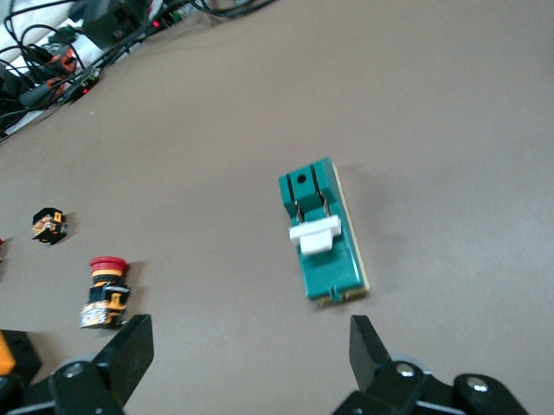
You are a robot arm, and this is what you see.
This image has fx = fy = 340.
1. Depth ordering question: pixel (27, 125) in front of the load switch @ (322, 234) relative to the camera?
No.
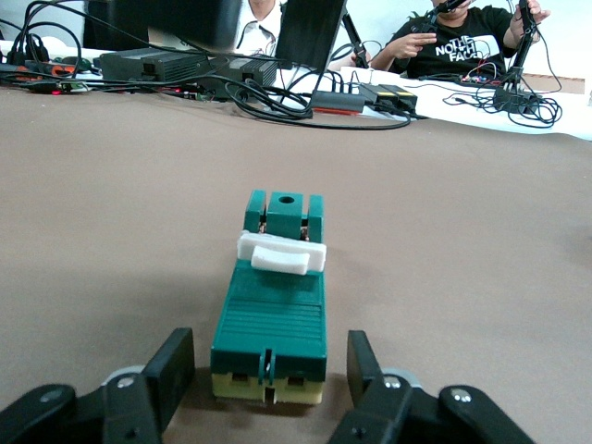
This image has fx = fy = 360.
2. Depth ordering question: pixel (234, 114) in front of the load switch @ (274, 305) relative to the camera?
No.
